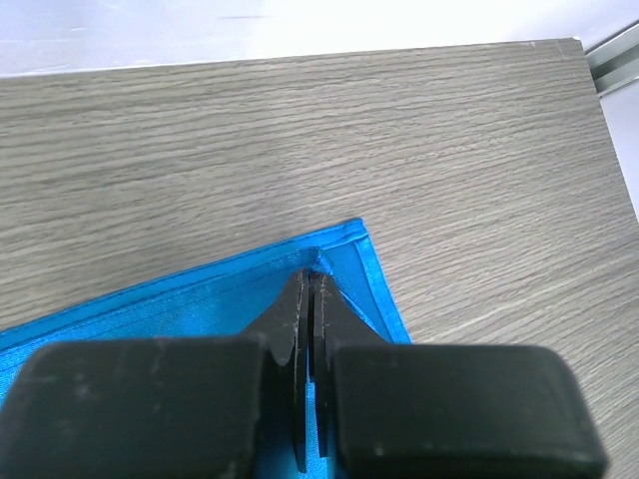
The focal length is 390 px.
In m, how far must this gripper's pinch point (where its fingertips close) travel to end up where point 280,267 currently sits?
0.022

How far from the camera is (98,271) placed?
5.60 inches

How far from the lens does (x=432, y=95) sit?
207 millimetres

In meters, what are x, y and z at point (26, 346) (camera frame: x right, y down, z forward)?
(-0.100, 0.037, 0.131)

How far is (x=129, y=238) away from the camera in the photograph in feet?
0.483

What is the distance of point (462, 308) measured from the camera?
0.195m

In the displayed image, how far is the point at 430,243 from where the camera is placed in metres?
0.193

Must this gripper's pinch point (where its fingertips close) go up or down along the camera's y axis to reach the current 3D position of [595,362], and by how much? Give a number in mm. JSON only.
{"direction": "down", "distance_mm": 53}

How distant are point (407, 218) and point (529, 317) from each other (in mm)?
89

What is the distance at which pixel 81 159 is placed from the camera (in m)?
0.145

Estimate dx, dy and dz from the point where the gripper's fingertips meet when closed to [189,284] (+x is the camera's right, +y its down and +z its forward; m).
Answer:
(-0.048, 0.000, 0.002)

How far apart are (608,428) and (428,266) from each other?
145mm

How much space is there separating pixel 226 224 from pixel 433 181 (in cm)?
10.7

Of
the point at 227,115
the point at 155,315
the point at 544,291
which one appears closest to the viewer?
the point at 155,315

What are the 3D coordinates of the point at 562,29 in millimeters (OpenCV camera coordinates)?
(149, -129, 239)

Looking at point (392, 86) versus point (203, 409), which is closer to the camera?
point (203, 409)

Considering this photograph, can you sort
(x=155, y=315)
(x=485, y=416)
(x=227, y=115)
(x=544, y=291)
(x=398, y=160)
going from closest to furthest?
(x=485, y=416) → (x=155, y=315) → (x=227, y=115) → (x=398, y=160) → (x=544, y=291)

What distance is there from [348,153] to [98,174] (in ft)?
0.347

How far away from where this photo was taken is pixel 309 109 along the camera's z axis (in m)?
0.181

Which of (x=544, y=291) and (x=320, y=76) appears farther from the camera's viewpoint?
(x=544, y=291)

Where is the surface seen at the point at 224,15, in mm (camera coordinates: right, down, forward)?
(-36, -83, 143)

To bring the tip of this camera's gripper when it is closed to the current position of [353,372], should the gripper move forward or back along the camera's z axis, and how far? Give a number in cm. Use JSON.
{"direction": "back", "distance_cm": 11.7}

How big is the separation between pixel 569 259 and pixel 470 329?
3.27 inches

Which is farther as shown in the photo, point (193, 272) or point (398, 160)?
point (398, 160)

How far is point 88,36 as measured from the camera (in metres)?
0.134

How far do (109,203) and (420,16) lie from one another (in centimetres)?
15.9

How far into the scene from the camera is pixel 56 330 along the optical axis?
135 mm
